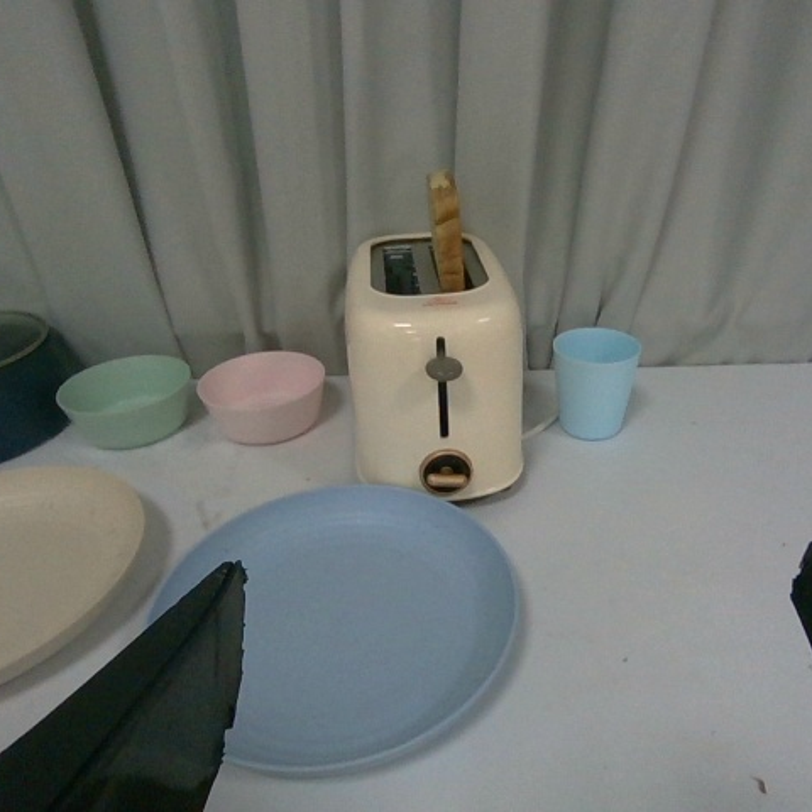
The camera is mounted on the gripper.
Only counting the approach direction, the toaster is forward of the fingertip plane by thirty-four centimetres.
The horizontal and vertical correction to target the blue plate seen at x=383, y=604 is five centimetres to the left and twenty-six centimetres down.
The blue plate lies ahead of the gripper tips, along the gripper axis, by twenty-four centimetres.
